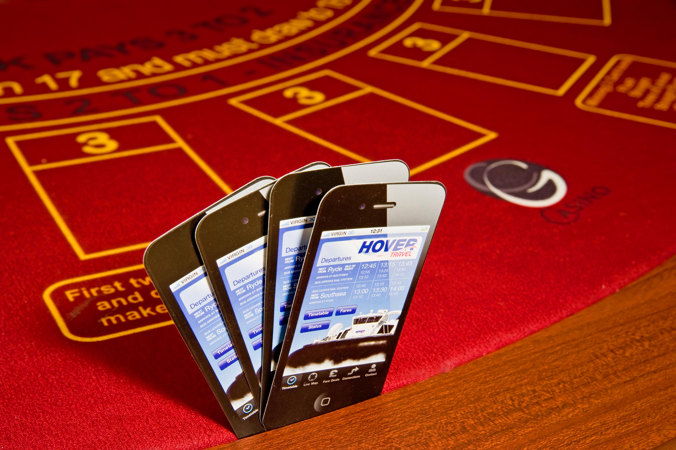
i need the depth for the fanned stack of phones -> 45.3 centimetres
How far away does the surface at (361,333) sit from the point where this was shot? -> 48.4 centimetres
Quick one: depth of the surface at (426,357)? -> 55.6 centimetres
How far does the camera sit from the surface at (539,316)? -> 59.8 centimetres
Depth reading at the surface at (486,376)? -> 52.7 centimetres
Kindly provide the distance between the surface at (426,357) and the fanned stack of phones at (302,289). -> 13.2 centimetres
